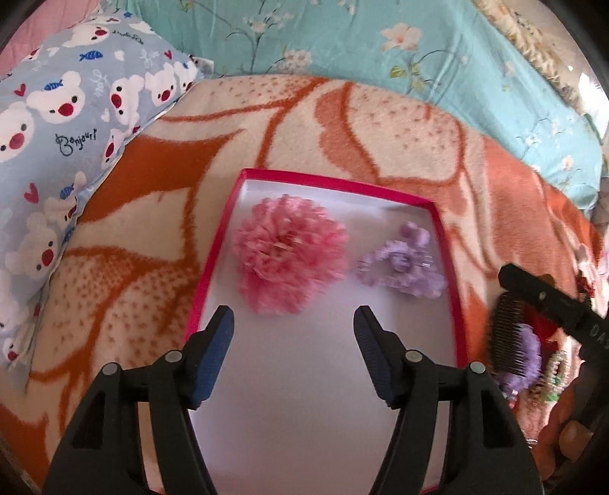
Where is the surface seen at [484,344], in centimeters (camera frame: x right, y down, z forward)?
(20.9, 10.5, 17.6)

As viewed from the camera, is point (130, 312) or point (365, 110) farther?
point (365, 110)

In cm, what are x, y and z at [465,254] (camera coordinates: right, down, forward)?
(21.3, 0.7, 23.3)

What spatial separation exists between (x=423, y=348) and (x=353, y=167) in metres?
0.211

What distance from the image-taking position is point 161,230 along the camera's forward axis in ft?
0.679

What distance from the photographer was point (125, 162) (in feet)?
0.814

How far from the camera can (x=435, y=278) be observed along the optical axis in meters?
0.174

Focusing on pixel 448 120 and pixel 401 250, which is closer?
pixel 401 250

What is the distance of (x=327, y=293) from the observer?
18.8 cm

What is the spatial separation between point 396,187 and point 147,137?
0.354 m

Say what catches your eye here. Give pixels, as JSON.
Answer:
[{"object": "teal floral quilt", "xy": [343, 42]}, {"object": "bear-print pillow", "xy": [65, 126]}, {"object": "dark comb clip", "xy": [510, 339]}]

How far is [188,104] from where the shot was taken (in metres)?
0.300

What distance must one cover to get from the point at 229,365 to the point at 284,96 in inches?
13.46

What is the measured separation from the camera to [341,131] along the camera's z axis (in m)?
0.286

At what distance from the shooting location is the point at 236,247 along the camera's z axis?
0.573 ft

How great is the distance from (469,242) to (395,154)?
15.7 centimetres

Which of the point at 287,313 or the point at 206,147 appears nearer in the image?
the point at 287,313

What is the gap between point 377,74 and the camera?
0.283 metres
